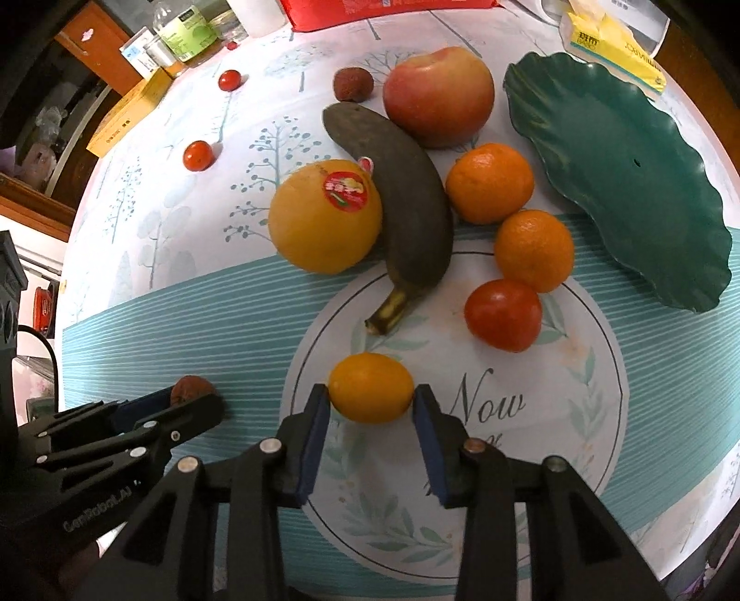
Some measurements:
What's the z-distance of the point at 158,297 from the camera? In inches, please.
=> I'd say 6.9 in.
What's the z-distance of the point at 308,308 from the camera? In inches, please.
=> I'd say 6.0 in.
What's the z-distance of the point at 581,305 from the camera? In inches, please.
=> I'd say 5.0 in.
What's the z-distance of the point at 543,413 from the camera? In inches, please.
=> I'd say 4.8 in.
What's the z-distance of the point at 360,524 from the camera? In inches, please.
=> I'd say 5.1 in.
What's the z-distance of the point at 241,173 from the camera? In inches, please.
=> I'd say 7.0 in.
